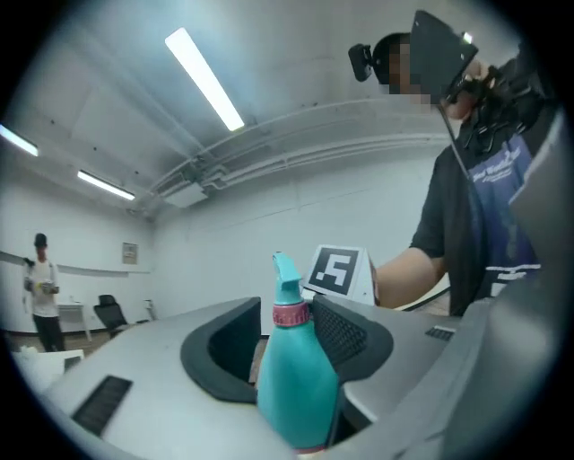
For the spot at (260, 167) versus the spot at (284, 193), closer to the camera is the spot at (260, 167).
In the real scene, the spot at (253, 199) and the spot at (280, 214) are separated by 0.7 m, point to point.
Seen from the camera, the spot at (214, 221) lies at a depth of 3.1 m.
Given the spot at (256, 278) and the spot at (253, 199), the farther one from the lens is the spot at (253, 199).
